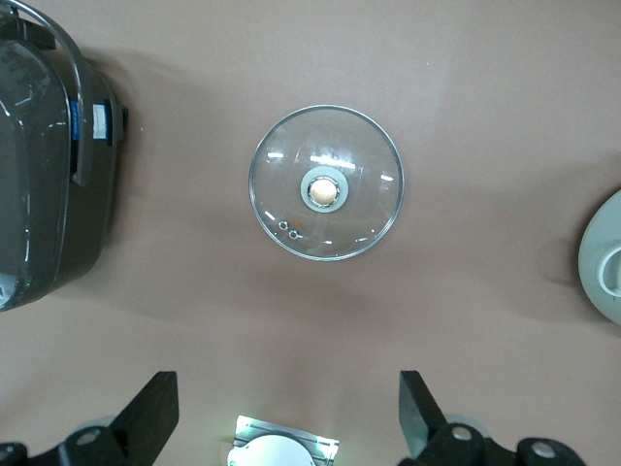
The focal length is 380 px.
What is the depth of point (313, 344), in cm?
65.4
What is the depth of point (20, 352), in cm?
70.3
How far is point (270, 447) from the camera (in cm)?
68.0
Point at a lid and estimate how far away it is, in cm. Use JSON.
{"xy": [325, 183], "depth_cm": 53.6}
